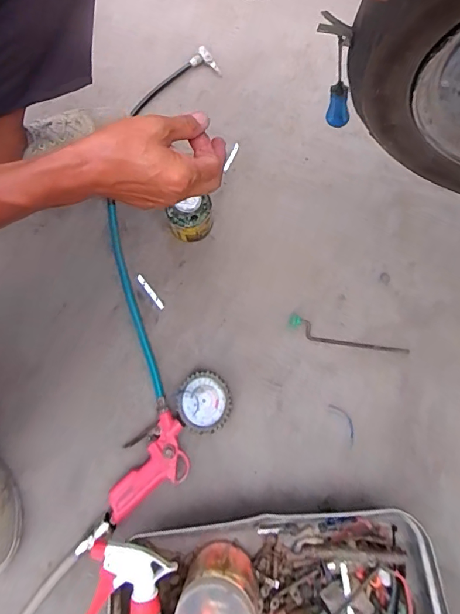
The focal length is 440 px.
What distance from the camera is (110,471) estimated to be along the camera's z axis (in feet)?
2.05

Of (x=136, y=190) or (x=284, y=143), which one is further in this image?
(x=284, y=143)

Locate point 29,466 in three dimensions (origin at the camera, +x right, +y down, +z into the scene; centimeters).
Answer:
(-26.3, 18.7, 63.4)

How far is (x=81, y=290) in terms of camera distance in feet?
2.15

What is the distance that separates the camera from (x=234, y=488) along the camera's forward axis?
64.6 cm

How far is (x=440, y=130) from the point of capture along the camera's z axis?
0.40 meters

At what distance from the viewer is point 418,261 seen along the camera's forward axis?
2.247ft

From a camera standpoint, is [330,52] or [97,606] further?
[330,52]

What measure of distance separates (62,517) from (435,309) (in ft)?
1.84

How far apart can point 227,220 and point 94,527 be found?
42.3 centimetres

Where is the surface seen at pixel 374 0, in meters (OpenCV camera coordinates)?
(0.106, -0.221, 0.272)

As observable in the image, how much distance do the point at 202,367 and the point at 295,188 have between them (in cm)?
30.0

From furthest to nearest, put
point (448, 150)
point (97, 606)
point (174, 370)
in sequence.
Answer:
1. point (174, 370)
2. point (97, 606)
3. point (448, 150)

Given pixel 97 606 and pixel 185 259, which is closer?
pixel 97 606

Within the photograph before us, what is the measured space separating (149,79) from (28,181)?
46.0 cm

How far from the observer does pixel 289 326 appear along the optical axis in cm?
65.9

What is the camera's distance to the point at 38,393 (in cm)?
64.2

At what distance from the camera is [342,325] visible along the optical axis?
0.67 metres

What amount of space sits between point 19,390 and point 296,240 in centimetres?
44.3

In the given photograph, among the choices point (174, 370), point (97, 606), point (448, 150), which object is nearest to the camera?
point (448, 150)

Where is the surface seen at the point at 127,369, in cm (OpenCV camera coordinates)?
(-14.5, 7.0, 64.5)

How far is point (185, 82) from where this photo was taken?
68.7 cm

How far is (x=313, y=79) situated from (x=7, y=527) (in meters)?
0.77
